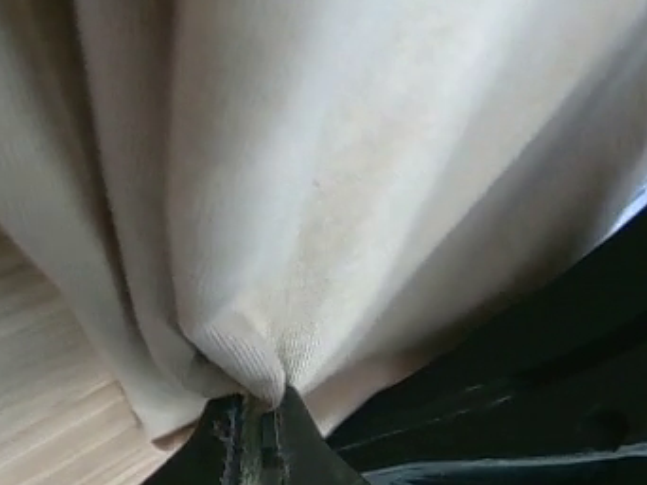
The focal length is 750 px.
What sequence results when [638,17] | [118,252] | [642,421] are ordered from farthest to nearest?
[638,17] > [642,421] > [118,252]

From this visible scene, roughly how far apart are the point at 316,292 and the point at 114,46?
2.70 inches

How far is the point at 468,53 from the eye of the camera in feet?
0.42

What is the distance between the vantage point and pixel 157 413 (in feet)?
0.50

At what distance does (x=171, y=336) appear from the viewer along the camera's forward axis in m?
0.13

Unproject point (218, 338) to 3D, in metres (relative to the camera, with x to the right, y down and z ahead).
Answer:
(-0.018, 0.016, 0.126)

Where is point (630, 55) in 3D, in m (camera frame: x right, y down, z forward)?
(0.066, -0.040, 0.168)

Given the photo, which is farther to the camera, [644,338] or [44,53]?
[644,338]

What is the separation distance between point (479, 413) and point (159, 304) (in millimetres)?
77

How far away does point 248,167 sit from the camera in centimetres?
10.0

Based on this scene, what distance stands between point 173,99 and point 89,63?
1.2 centimetres

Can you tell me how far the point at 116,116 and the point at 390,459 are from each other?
103mm

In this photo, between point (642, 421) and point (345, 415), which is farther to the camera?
point (345, 415)

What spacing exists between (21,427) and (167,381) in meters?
0.03

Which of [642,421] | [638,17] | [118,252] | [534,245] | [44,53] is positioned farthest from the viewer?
[534,245]

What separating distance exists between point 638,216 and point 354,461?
0.260 feet

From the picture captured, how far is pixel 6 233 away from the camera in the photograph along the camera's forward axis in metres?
0.09

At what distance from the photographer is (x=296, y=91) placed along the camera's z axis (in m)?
0.10

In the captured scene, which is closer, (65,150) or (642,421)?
(65,150)

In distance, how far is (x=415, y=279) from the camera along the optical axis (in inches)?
6.62

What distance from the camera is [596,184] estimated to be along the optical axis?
0.18 meters

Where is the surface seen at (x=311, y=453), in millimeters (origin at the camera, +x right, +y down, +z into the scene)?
(-2, 28, 98)

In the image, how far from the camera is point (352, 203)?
131 mm
